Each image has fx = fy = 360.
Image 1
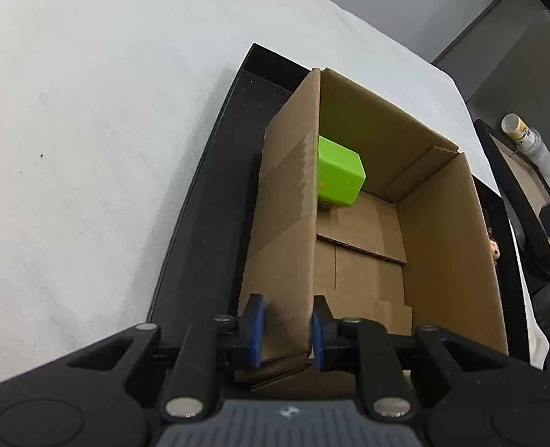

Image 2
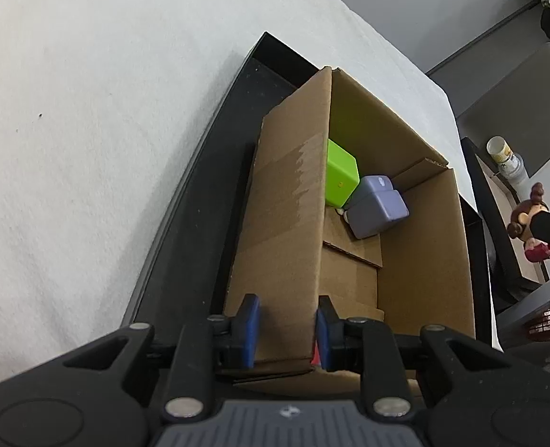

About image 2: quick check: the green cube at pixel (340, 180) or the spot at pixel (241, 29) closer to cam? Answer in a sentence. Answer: Between the green cube at pixel (340, 180) and the spot at pixel (241, 29), the one that comes first in depth is the green cube at pixel (340, 180).
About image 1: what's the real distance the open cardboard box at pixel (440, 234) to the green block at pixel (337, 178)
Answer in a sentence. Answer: A string stretched from the open cardboard box at pixel (440, 234) to the green block at pixel (337, 178) would measure 10.2 cm.
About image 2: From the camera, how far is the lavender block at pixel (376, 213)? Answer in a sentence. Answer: The camera sees the lavender block at pixel (376, 213) at a depth of 29.3 cm.
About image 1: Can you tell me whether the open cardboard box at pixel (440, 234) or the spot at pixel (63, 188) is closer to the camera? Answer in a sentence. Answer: Between the open cardboard box at pixel (440, 234) and the spot at pixel (63, 188), the one closer to the camera is the spot at pixel (63, 188).
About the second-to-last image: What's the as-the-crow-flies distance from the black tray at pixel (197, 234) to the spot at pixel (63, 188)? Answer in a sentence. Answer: The 3D distance between the black tray at pixel (197, 234) and the spot at pixel (63, 188) comes to 10.1 cm.
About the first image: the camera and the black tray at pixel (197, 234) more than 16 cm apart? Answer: Yes.
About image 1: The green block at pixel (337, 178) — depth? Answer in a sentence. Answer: The estimated depth of the green block at pixel (337, 178) from the camera is 26.2 cm.
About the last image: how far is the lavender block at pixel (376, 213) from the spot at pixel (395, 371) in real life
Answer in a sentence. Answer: As the crow flies, the spot at pixel (395, 371) to the lavender block at pixel (376, 213) is 23.4 cm.
